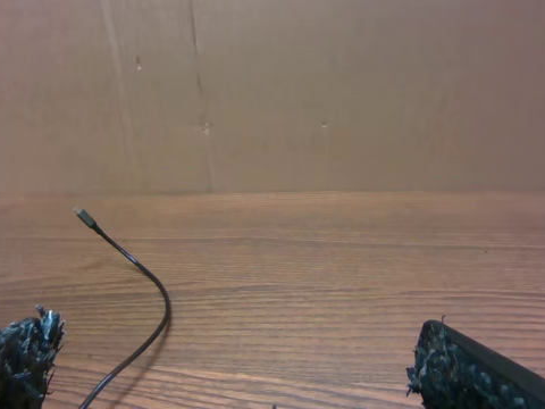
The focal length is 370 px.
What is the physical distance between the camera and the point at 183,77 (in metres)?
0.578

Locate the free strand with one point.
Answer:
(165, 295)

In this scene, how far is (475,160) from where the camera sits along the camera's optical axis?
59.5 cm

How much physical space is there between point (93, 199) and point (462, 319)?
0.601 metres

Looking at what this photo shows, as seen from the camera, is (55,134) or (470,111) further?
(55,134)

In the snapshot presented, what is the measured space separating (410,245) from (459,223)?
9.5 centimetres

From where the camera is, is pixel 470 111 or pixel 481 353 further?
pixel 470 111

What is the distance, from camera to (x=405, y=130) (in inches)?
22.96

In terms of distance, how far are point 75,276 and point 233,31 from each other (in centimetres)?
40.9

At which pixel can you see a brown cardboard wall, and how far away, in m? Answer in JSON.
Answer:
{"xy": [334, 92], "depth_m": 0.569}

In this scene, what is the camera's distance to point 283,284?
0.411 metres

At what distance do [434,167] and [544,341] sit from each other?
325 mm

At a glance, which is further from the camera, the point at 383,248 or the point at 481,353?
the point at 383,248

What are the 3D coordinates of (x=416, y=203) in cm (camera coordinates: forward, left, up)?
(57.3, -21.3, 0.1)

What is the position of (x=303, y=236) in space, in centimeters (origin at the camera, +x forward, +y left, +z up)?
(50.4, -4.0, -4.4)

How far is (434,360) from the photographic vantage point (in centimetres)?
9.2

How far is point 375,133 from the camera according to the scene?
59.0 cm

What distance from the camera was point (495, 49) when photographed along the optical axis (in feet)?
1.730

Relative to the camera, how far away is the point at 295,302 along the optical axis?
0.385 metres
